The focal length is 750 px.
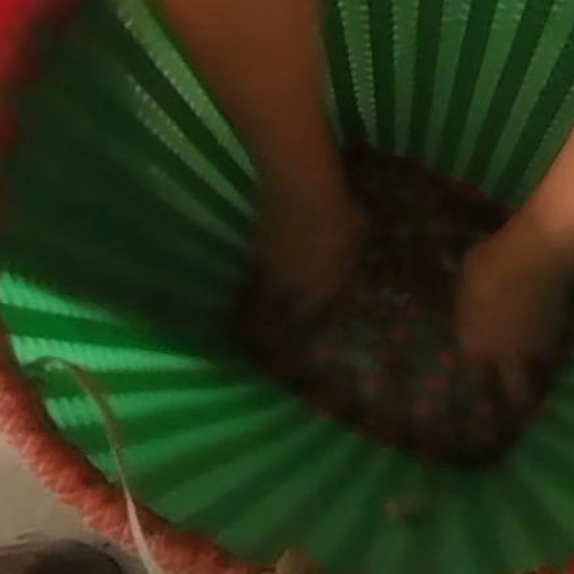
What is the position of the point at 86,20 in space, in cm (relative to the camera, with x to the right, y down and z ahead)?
(-8.8, -12.2, 35.0)

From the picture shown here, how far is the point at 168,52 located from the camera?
0.40 metres

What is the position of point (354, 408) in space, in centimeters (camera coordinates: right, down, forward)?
(5.4, 8.8, 56.7)

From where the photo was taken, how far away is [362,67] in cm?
46.7

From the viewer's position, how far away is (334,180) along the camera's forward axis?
1.398ft

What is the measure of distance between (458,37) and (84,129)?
0.695ft

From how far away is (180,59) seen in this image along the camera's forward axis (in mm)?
403

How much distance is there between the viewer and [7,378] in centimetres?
30.1

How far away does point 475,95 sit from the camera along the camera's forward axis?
46.2 centimetres

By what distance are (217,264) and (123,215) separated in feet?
0.38

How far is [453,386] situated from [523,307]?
144 mm

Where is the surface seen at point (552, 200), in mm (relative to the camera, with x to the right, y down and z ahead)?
(124, -41, 331)

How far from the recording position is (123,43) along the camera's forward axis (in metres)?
0.37

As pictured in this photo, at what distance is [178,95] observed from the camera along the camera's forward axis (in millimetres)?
422

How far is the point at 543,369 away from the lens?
19.24 inches
